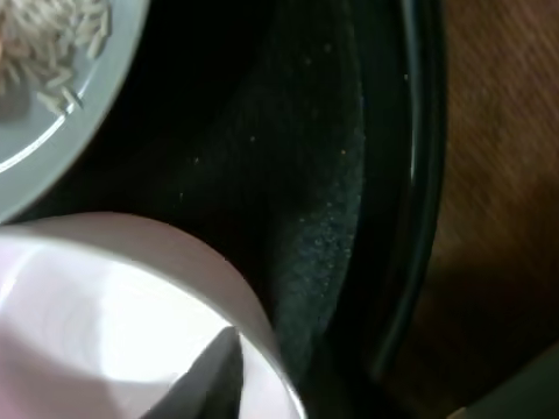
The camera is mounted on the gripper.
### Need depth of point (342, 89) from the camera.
10.7 centimeters

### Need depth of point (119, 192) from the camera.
11.6 centimeters

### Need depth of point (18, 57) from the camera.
9.4 centimeters

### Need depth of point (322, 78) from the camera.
10.6 centimeters

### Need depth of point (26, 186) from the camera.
10.6 centimeters

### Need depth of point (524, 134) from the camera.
11.5 centimeters

